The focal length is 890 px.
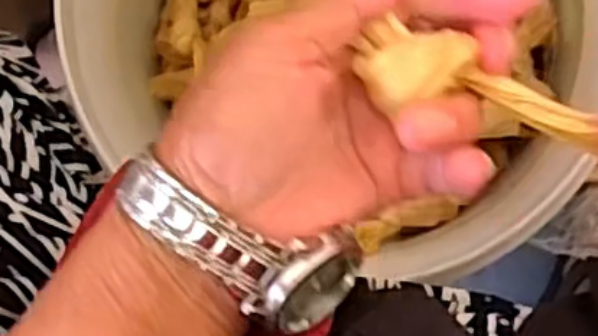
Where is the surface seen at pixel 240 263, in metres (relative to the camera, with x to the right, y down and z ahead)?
(-0.017, 0.028, 0.265)

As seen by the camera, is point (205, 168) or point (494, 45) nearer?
point (205, 168)

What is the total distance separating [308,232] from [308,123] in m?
0.033

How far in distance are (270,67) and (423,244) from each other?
24.7 cm

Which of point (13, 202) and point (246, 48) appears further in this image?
point (13, 202)

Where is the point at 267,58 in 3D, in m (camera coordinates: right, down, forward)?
(-0.009, -0.032, 0.259)

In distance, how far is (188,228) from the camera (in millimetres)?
261

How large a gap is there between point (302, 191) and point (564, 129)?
3.36 inches

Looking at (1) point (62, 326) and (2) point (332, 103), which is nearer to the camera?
(1) point (62, 326)

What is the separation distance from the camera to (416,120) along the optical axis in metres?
0.265

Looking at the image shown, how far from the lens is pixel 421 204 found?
49.6 centimetres

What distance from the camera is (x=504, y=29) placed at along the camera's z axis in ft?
0.938

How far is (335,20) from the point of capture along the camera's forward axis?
268 millimetres

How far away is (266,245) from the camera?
0.264m

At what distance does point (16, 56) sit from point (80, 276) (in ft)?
0.692

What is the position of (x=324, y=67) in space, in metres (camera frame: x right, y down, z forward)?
(0.008, -0.031, 0.275)

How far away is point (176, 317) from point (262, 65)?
0.079 meters

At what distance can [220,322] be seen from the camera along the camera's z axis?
0.270 meters

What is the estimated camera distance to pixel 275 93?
0.258m

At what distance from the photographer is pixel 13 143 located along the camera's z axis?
331mm

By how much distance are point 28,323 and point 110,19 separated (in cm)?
24.1
